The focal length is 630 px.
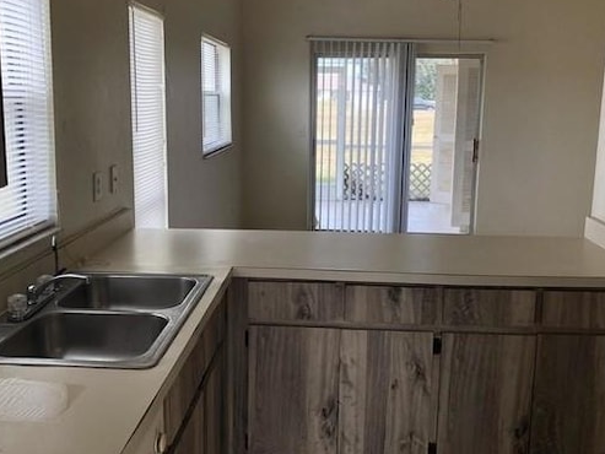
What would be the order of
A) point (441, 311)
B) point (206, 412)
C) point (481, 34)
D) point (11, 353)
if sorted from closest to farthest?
1. point (11, 353)
2. point (206, 412)
3. point (441, 311)
4. point (481, 34)

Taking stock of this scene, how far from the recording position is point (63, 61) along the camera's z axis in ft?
7.01

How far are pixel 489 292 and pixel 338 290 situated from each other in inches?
21.9

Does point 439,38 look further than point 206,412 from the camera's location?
Yes

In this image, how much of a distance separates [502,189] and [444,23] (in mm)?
1745

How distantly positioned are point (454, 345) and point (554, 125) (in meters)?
4.47

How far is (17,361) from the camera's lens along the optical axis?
150cm

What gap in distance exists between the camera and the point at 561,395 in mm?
2433

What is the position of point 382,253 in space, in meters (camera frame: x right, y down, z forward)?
(0.32, 0.11, 2.57)

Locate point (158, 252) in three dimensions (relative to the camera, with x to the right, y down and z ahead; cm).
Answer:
(-58, 10, 255)

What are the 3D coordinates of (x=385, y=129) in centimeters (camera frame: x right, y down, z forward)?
(84, -99, 633)

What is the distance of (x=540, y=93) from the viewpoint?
614 centimetres

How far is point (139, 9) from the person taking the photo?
10.1ft

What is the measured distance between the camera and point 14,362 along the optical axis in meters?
1.49

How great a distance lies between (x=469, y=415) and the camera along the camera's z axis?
8.10 ft

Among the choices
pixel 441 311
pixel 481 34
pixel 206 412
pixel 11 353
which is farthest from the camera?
pixel 481 34

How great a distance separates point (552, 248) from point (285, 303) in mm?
1183

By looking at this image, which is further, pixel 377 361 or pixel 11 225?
pixel 377 361

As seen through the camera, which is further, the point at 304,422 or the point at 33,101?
the point at 304,422

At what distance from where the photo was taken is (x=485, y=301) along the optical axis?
2352 millimetres

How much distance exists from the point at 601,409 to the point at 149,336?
1739 mm

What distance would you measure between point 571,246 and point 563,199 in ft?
12.8

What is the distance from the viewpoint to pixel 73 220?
2.30 meters
